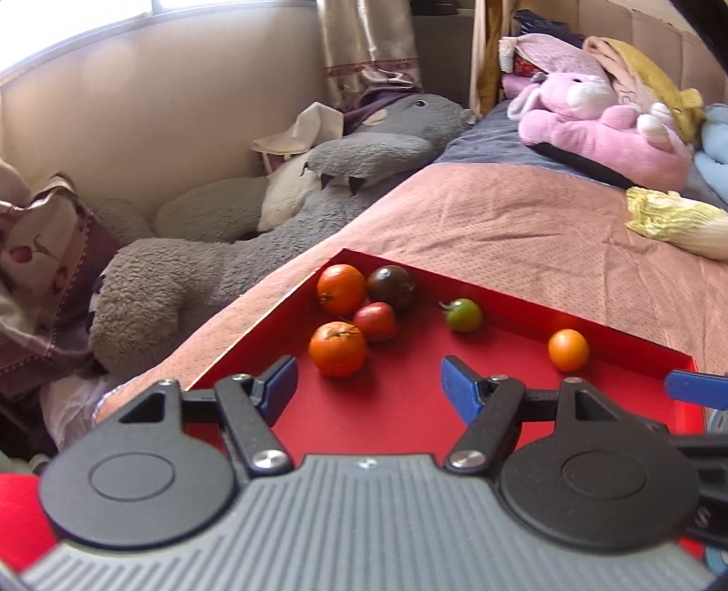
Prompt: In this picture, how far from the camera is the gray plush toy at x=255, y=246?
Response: about 0.752 metres

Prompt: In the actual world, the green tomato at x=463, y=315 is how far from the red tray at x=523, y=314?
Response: about 0.049 metres

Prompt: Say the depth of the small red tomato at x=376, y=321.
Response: about 0.241 metres

